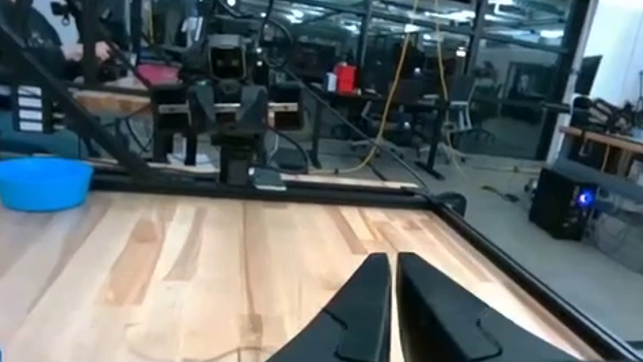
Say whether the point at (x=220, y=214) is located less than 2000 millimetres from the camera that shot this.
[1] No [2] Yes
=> 2
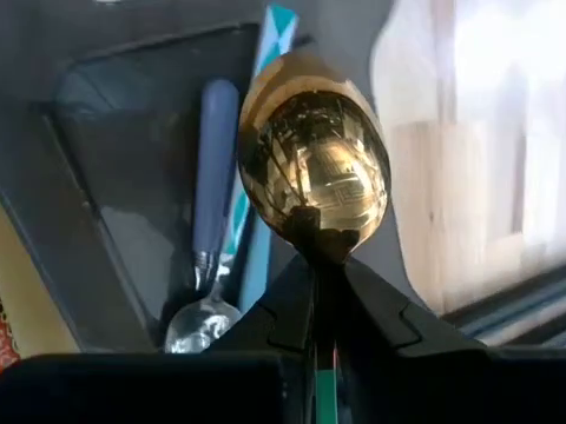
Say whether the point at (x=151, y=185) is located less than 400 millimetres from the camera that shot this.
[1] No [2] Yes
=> 2
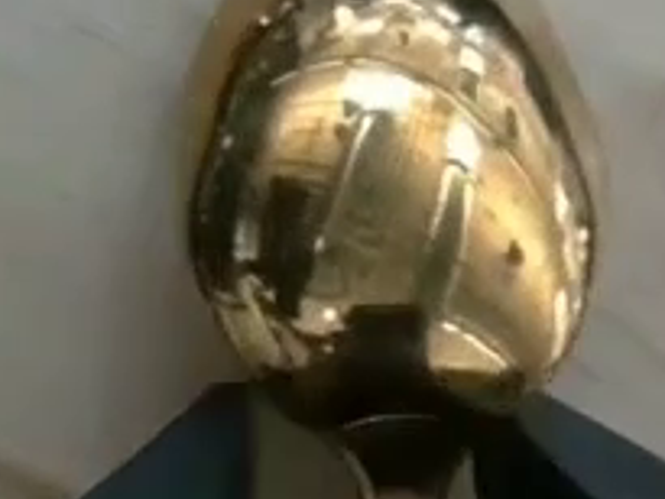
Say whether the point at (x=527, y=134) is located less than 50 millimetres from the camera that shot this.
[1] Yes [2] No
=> 2
